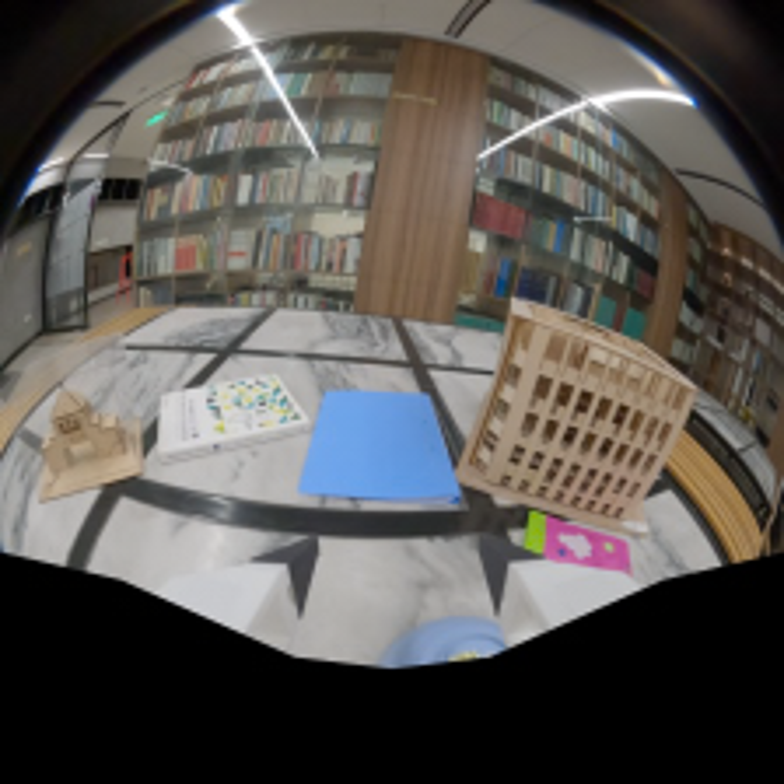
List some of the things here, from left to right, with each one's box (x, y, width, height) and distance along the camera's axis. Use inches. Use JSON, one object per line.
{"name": "white book", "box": [158, 374, 154, 88], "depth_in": 20.0}
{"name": "white book", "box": [228, 231, 28, 39], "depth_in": 72.1}
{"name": "blue folder", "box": [301, 392, 161, 112], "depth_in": 20.5}
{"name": "light blue round object", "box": [382, 616, 126, 52], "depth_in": 7.4}
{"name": "wooden building model", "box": [458, 301, 238, 231], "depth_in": 14.7}
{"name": "pink and green booklet", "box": [525, 511, 105, 63], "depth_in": 14.0}

